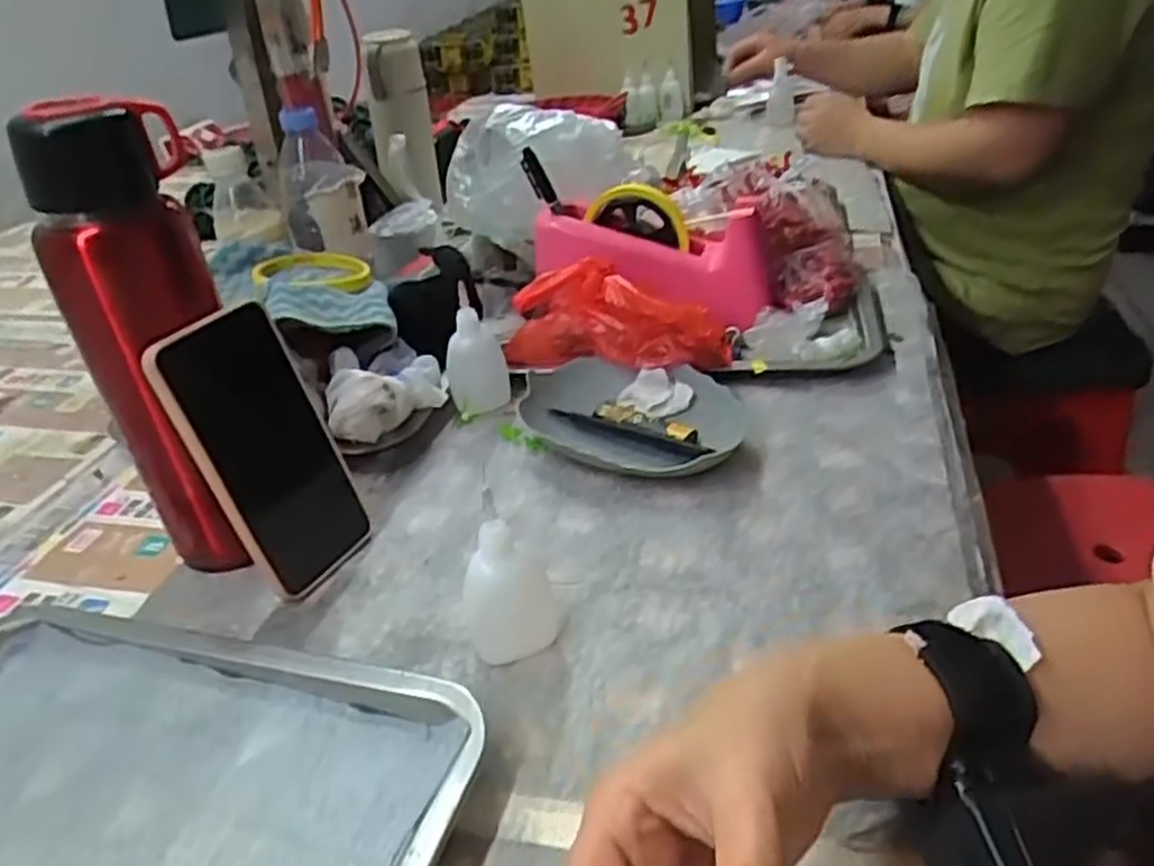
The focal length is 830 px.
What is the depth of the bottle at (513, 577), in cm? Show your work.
Endpoints: (483, 470), (556, 637)
Actual span ≈ 9.3 cm
Span in pixels = sqrt((556 - 483)^2 + (637 - 470)^2) = 182 px
Depth = focal length * actual span / span in pixels = 830 * 9.3 / 182 = 42.4 cm
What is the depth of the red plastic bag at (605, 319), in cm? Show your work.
Endpoints: (504, 344), (732, 343)
Actual span ≈ 17.7 cm
Span in pixels = sqrt((732 - 504)^2 + (344 - 343)^2) = 228 px
Depth = focal length * actual span / span in pixels = 830 * 17.7 / 228 = 64.4 cm
